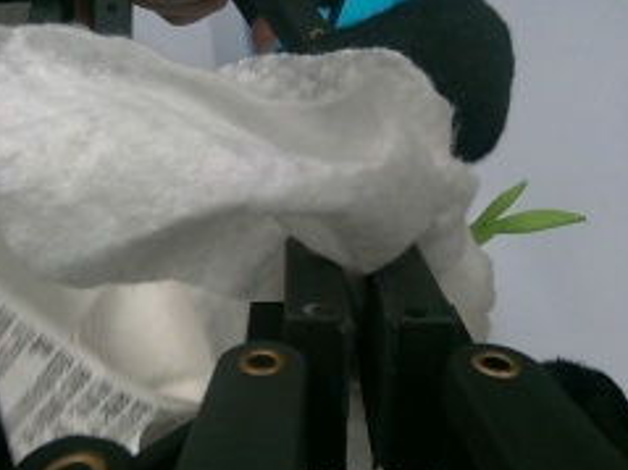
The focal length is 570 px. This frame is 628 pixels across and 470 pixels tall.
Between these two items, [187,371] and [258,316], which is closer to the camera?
[258,316]

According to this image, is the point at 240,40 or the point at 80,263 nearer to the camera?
the point at 80,263

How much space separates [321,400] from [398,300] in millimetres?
17

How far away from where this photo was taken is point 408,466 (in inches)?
3.13

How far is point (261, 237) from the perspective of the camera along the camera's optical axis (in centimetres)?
9.5

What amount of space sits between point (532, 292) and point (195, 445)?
330 mm

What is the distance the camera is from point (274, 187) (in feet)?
0.271

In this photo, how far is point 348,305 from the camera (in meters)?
0.081

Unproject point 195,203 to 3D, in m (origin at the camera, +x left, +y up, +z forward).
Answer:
(0.017, 0.005, 0.082)

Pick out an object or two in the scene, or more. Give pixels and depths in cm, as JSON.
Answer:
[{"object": "crumpled white wipe", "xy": [190, 171], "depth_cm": 8.1}]

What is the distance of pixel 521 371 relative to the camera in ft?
0.228

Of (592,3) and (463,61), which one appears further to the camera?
(592,3)

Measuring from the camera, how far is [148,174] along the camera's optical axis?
0.262 feet

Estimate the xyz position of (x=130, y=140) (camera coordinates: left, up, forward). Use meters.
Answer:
(0.026, 0.013, 0.079)

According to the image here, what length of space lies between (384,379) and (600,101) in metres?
0.433

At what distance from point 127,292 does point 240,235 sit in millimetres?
46

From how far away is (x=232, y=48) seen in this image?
1.507 ft

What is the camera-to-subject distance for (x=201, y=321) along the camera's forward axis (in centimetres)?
11.6
